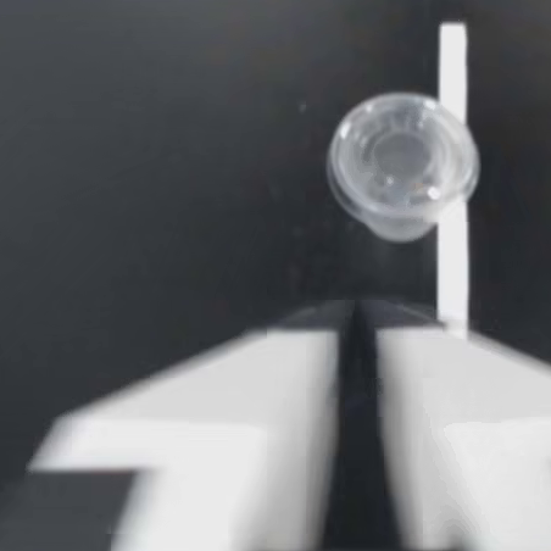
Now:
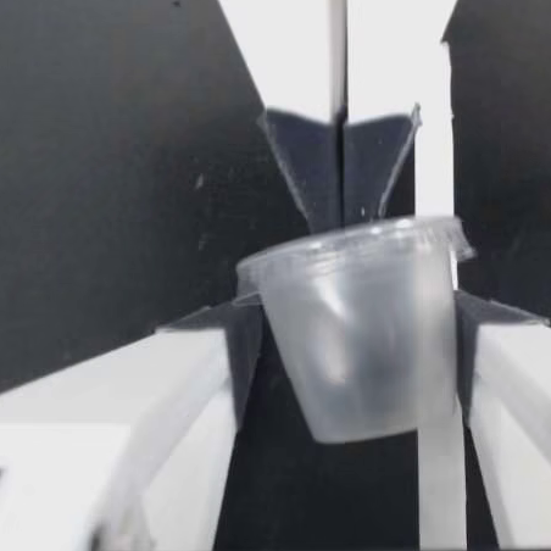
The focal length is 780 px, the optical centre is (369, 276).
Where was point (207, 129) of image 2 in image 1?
[308, 74]
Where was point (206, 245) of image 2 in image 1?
[308, 144]
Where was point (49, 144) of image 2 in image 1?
[207, 81]
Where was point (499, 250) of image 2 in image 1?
[490, 151]
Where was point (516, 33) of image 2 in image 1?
[506, 19]
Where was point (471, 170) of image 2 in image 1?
[474, 103]
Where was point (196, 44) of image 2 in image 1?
[300, 21]
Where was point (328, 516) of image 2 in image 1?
[383, 296]
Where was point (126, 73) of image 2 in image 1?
[254, 38]
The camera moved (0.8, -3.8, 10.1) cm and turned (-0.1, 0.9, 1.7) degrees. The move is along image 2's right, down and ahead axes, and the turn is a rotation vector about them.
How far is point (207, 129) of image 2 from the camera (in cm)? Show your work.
In image 1: (308, 74)
Lens distortion: small
Corrected for the turn = (308, 74) rotated by (0.1, -0.9, -1.7) degrees = (290, 74)
Disparity in x = 290 - 207 = 83 px
Pixels from centre = 290 - 369 = -79 px
Depth = (focal length × move right - pixels from centre × move ahead) / disparity = (780 × 0.8 - (-79) × 10.1) / 83 = (624 - (-797.9)) / 83 = 1421.9 / 83 = 17.1 cm
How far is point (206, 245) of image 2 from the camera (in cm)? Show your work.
In image 1: (308, 144)
Lens distortion: small
Corrected for the turn = (308, 144) rotated by (0.1, -0.9, -1.7) degrees = (292, 144)
Disparity in y = 144 - 245 = -101 px
Pixels from centre = 144 - 276 = -132 px
Depth = (focal length × move down - pixels from centre × move ahead) / disparity = (780 × (-3.8) - (-132) × 10.1) / (-101) = (-2964 - (-1333.2)) / (-101) = -1630.8 / (-101) = 16.1 cm
